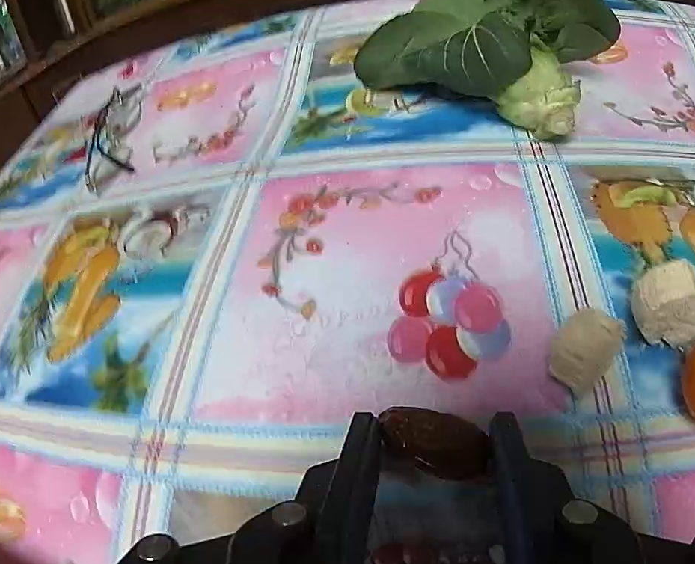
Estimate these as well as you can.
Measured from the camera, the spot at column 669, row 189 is 0.16 m away.
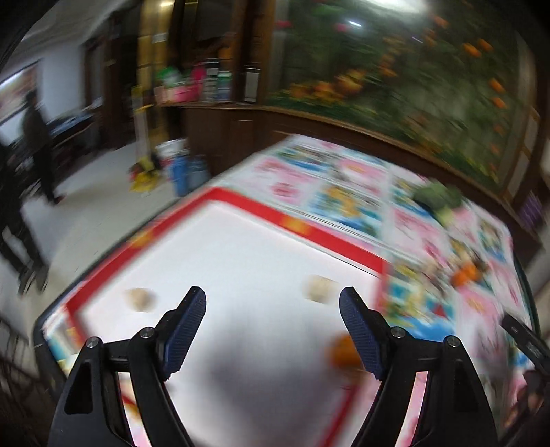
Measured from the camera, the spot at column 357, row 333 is 0.08 m away.
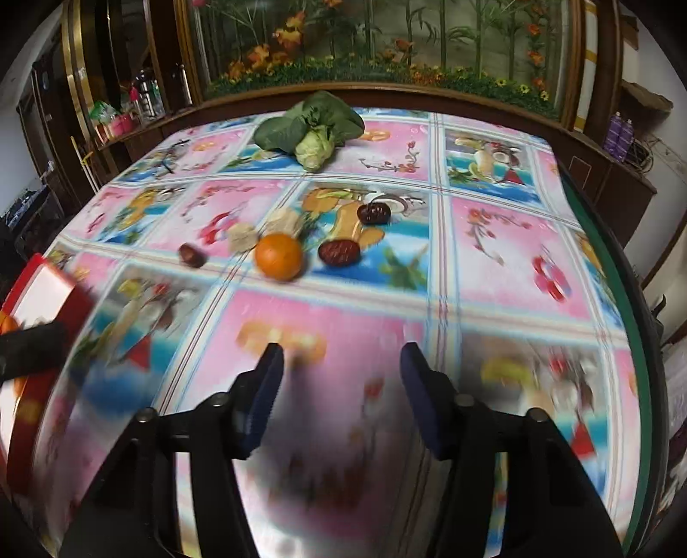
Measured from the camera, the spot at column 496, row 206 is 0.22 m away.
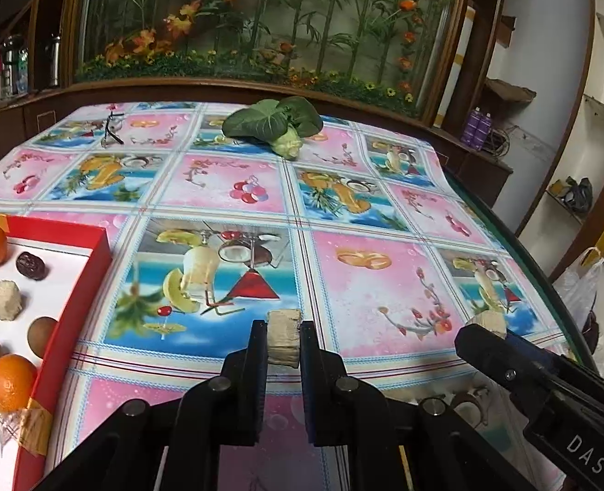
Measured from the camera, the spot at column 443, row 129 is 1.32 m away.
